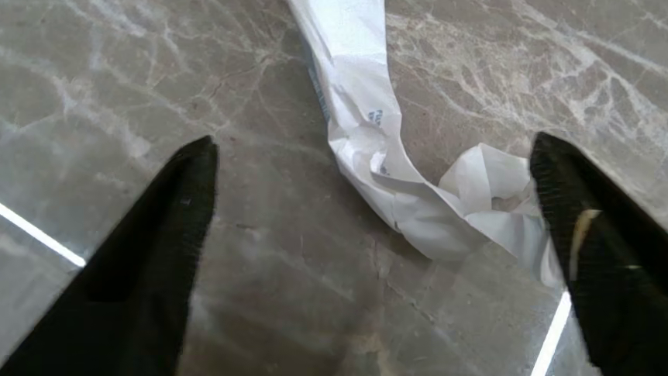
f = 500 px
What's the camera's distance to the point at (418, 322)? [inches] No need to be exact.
6

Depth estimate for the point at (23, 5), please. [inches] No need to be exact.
6

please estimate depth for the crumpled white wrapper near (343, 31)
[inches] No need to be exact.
6

